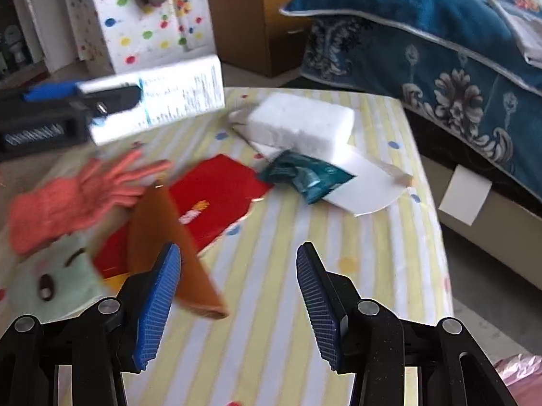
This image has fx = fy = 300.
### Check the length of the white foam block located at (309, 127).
~10.6 cm

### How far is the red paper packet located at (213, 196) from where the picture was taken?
~26.1 cm

